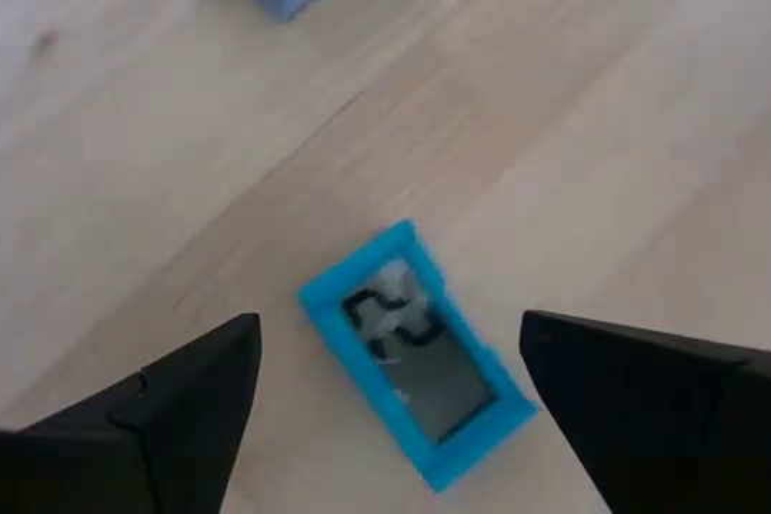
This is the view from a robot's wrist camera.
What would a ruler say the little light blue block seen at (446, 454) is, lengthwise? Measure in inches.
Somewhere around 2.5 in.
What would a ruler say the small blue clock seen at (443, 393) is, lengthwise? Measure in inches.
Somewhere around 2.5 in.
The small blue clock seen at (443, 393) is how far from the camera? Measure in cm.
12.1 cm from the camera.
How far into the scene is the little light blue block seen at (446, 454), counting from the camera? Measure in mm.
About 119 mm.
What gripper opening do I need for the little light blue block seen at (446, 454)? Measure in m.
Looks like 0.032 m.
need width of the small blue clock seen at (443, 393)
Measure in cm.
About 3.2 cm, judging by the image.
